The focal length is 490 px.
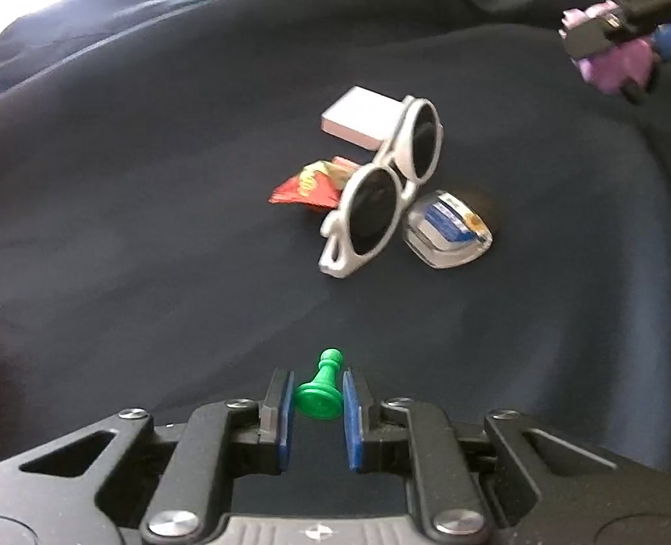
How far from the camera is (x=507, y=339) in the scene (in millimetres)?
206

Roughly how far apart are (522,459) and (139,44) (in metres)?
0.30

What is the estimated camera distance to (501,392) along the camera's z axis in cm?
19.0

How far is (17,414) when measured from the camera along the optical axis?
17.8 centimetres

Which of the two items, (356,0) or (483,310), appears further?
(356,0)

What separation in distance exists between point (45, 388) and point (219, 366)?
0.272 feet

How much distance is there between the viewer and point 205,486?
0.224 ft

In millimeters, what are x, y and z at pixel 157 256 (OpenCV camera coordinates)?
(-88, -8, 230)

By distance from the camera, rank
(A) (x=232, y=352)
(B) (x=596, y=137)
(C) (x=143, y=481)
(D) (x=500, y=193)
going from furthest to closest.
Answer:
(B) (x=596, y=137) → (D) (x=500, y=193) → (A) (x=232, y=352) → (C) (x=143, y=481)

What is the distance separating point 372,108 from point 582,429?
0.21m

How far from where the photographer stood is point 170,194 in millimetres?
253

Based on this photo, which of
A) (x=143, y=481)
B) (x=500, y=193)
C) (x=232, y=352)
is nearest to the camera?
(x=143, y=481)

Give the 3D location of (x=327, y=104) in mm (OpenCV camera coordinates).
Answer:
(-5, -108, 300)

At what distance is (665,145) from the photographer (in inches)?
11.38

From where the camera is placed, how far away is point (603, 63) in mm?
200

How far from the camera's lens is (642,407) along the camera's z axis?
0.590 feet

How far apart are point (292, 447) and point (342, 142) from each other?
178 millimetres

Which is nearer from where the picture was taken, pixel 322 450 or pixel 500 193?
pixel 322 450

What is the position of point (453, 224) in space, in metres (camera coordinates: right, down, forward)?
(0.056, -0.022, 0.225)

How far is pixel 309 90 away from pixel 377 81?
0.156ft

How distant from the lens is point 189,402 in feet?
0.62

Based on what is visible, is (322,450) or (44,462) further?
(322,450)

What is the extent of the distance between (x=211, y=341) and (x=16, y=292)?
0.12m
